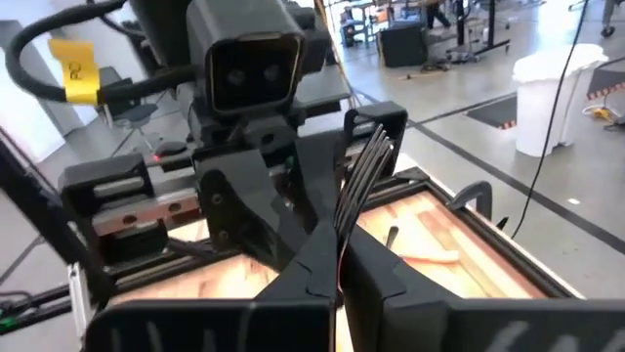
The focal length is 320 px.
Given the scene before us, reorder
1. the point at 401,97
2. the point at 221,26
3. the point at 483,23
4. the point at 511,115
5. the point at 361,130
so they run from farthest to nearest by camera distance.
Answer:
1. the point at 483,23
2. the point at 401,97
3. the point at 511,115
4. the point at 361,130
5. the point at 221,26

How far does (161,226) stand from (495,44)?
4910mm

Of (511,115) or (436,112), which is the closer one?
(511,115)

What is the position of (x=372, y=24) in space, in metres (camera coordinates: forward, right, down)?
(4.948, 0.974, -2.381)

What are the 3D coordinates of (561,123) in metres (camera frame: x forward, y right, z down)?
(2.004, 1.599, -0.341)

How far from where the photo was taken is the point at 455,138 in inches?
100.11

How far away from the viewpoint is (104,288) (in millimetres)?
642

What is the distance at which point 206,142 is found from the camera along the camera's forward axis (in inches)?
6.65

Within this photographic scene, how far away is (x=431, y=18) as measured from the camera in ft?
14.300

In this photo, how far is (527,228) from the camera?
161.5 cm

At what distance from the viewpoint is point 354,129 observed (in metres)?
0.200

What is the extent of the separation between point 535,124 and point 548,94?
0.697 feet

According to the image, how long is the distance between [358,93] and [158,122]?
2.717m

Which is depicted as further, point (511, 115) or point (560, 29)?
point (560, 29)

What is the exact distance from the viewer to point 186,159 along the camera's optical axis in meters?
1.095

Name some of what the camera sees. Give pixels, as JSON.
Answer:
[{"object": "fork", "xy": [359, 176]}]

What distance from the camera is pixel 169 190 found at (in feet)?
0.526

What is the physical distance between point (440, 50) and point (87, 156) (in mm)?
4991
